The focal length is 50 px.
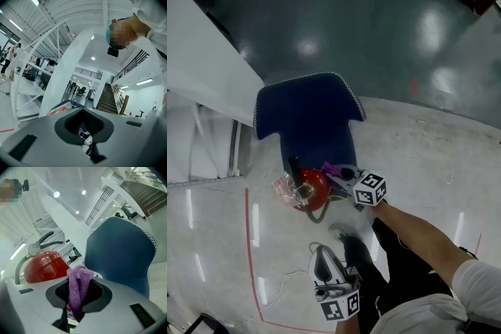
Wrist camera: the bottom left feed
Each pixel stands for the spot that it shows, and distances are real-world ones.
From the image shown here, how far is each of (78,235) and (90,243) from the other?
17.26 inches

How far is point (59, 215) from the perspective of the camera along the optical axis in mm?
664

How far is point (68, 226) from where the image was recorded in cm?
68.4

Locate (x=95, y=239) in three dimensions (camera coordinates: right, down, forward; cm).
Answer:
(6.9, -6.5, 28.7)

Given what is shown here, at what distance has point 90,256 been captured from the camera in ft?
1.042

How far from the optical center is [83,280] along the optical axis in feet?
0.245

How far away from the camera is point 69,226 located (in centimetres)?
68.7

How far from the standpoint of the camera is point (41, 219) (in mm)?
772

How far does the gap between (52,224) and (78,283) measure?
1.533 m

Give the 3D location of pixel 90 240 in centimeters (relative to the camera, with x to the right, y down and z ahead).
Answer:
(4.6, -6.7, 31.6)

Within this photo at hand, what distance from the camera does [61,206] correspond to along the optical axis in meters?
0.686

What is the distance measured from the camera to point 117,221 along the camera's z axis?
184mm

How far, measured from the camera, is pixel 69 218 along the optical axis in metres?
0.698

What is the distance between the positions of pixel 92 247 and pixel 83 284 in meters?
0.249

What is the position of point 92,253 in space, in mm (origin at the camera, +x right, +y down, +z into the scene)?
(54, 19, 305)

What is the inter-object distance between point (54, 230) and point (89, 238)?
83.6 centimetres
